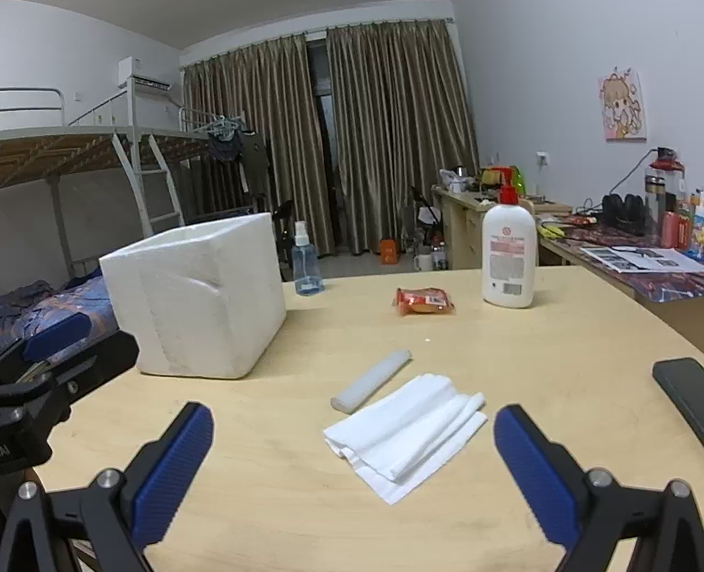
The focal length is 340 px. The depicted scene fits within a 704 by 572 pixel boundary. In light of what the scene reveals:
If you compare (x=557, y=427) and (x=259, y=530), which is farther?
(x=557, y=427)

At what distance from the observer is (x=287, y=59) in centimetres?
319.3

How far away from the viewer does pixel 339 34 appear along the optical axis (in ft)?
9.990

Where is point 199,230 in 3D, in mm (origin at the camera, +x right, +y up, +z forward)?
(-223, 83, 460)

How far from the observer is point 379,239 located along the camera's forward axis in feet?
12.058

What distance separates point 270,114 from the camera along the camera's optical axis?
3.411 meters

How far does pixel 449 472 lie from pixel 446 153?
12.024 feet

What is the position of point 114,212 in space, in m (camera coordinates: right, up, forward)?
(-2.157, 0.707, 2.498)

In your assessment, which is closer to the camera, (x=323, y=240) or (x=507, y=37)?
(x=507, y=37)

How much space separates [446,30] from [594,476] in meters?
4.203

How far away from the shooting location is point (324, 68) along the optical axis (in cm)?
332.1

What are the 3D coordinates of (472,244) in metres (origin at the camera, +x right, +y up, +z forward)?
(0.690, 0.246, 1.857)

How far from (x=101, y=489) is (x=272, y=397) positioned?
10.54 inches

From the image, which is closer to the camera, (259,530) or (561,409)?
(259,530)

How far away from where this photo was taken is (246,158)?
10.544ft

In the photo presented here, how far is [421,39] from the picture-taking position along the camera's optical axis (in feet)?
9.779

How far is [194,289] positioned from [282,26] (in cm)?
418.5

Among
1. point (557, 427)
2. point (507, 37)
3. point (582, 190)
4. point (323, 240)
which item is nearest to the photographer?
point (557, 427)

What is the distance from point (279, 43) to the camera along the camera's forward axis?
313.4 centimetres

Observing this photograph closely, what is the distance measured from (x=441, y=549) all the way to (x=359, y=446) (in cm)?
9.8

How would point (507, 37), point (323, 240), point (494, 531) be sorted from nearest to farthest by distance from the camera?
point (494, 531), point (507, 37), point (323, 240)

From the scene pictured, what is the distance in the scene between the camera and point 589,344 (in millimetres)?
327

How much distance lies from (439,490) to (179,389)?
0.297m
